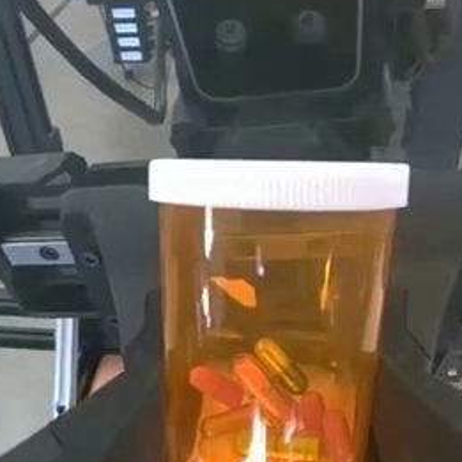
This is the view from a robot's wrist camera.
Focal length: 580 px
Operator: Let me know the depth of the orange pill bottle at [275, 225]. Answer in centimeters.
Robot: 8.9
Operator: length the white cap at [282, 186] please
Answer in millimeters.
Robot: 42
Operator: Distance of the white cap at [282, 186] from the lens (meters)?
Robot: 0.086
